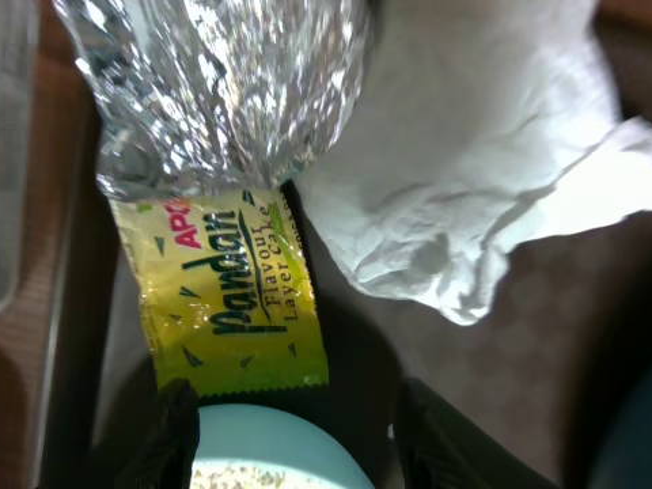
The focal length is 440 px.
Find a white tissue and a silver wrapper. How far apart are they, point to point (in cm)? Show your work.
White tissue: at (488, 158), depth ≈ 12.5 cm
Silver wrapper: at (247, 121), depth ≈ 10.1 cm
Difference in the image plane ≈ 6.6 cm
Depth difference = 12.5 − 10.1 = 2.4 cm
Straight-line distance = √(difference in the image plane² + depth difference²) = √(6.6² + 2.4²) = 7.0 cm
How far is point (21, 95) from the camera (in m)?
0.121
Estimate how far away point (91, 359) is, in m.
0.148
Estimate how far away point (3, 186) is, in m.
0.121
